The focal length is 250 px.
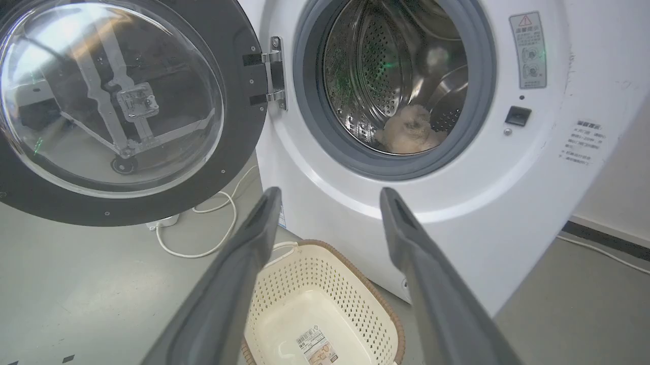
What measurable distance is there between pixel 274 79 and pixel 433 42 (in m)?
0.446

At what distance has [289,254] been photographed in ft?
1.843

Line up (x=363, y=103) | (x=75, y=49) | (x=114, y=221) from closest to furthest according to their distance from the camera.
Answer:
(x=75, y=49), (x=114, y=221), (x=363, y=103)

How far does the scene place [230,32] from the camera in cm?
40.6

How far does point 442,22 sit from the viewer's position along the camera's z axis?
0.577m

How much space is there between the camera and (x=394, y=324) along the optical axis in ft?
1.387

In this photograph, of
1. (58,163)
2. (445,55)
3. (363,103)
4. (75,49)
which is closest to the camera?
(75,49)

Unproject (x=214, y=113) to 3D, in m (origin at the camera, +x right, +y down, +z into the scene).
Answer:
(-0.176, -0.109, 0.400)

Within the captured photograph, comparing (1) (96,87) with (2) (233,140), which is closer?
(1) (96,87)

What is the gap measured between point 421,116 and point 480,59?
242 mm

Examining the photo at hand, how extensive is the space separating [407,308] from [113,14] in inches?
29.07

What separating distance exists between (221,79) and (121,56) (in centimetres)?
13.5

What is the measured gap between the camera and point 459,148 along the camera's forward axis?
0.359m

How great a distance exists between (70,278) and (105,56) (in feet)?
2.393

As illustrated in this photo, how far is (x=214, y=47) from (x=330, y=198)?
0.364m

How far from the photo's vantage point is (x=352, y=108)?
2.578 ft

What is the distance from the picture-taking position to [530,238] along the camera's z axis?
33.6 centimetres

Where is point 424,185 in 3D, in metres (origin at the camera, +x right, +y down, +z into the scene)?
(0.173, 0.007, 0.425)

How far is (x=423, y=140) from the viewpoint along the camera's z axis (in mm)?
540

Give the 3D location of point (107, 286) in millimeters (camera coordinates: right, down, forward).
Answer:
(-588, 287, 650)

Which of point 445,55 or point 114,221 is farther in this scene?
point 445,55

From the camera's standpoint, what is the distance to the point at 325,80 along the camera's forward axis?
0.520 m

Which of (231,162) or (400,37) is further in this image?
(400,37)
